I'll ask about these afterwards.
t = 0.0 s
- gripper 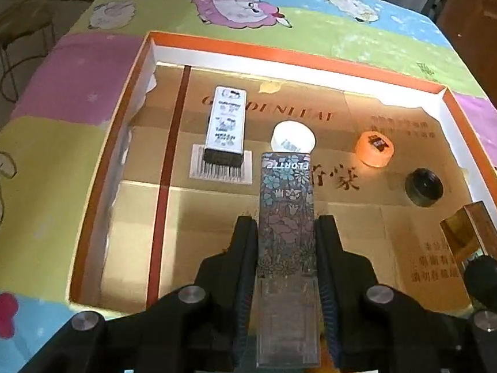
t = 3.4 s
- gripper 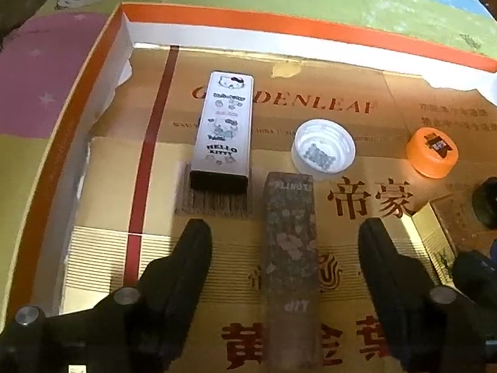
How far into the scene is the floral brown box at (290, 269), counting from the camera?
12.1 centimeters.
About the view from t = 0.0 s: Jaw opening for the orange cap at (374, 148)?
3.0 centimeters.
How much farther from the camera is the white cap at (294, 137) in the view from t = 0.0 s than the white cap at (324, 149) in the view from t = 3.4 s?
8.1 centimeters.
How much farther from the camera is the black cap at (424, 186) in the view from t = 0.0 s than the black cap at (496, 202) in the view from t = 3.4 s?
8.3 centimeters.
